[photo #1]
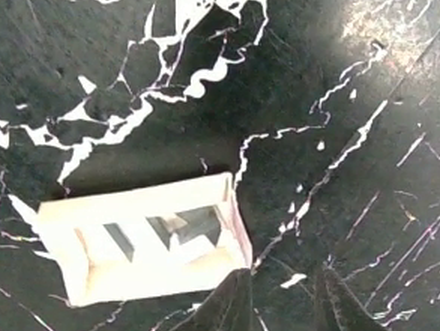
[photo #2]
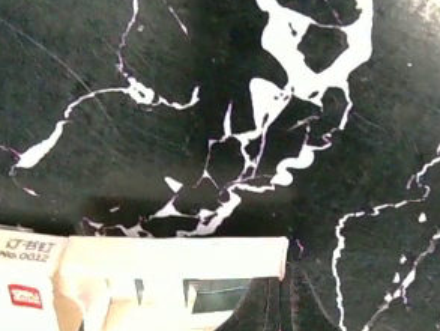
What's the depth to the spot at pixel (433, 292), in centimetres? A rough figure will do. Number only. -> 16
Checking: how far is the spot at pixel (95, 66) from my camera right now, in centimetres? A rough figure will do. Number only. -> 13
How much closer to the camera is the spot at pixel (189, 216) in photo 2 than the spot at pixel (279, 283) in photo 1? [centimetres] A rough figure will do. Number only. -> 4
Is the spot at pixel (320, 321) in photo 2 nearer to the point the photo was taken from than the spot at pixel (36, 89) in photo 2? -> Yep
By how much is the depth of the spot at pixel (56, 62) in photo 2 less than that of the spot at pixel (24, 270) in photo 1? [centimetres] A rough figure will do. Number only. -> 6
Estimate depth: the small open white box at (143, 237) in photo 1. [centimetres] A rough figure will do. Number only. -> 17
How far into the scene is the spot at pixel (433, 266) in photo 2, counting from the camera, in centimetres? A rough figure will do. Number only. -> 15
